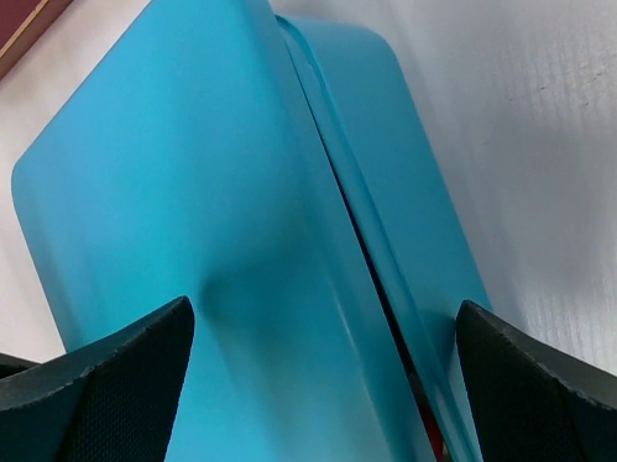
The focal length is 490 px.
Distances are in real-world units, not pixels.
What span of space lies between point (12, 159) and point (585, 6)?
1.164ft

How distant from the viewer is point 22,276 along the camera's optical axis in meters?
0.389

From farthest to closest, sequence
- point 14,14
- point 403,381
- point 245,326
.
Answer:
point 14,14, point 245,326, point 403,381

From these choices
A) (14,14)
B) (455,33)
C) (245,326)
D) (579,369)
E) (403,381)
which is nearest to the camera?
(579,369)

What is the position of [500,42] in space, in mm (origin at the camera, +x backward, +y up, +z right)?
(-151, 59, 60)

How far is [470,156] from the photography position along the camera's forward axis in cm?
16.5

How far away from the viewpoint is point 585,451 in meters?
0.071

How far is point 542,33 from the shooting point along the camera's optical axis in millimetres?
144

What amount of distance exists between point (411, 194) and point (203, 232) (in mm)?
62

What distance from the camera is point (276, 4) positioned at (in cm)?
19.5

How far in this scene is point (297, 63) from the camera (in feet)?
0.413

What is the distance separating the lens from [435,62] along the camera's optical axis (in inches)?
6.46

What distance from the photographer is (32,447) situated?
0.071 m

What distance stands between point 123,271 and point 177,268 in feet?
0.111

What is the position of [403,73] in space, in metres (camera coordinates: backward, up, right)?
(-0.171, 0.055, 0.034)

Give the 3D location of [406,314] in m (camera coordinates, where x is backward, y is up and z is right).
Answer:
(-0.124, -0.022, 0.025)

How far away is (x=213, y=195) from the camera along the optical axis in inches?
5.30

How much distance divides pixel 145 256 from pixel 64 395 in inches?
3.41

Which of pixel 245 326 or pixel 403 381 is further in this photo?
pixel 245 326

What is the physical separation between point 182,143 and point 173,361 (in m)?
0.060

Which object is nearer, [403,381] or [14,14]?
[403,381]

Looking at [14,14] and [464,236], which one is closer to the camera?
[464,236]

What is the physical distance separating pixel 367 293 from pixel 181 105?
0.072m
